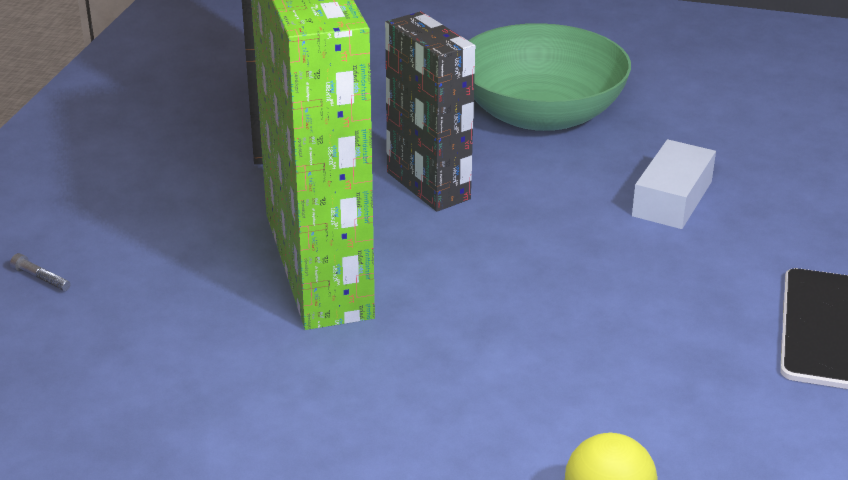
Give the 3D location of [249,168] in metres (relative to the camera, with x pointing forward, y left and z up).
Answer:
(1.413, 0.181, 0.074)

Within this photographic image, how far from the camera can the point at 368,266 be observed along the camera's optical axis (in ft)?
3.83

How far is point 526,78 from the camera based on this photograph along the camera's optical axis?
5.112ft

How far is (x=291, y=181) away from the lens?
113.1cm

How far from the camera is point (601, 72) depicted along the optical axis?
153.0cm

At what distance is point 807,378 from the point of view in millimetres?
1128

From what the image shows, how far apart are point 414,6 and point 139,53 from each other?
356mm

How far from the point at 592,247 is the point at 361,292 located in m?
0.25

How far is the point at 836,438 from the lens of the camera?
1.08 metres

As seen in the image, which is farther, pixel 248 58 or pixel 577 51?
pixel 577 51

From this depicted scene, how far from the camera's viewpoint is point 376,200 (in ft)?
4.47

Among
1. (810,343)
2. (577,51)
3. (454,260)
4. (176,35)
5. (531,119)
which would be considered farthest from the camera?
(176,35)

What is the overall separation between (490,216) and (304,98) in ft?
1.09

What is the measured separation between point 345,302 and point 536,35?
1.692ft

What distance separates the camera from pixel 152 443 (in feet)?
3.50

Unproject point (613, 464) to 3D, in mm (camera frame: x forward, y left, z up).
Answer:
(960, -133, -158)

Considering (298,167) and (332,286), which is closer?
(298,167)
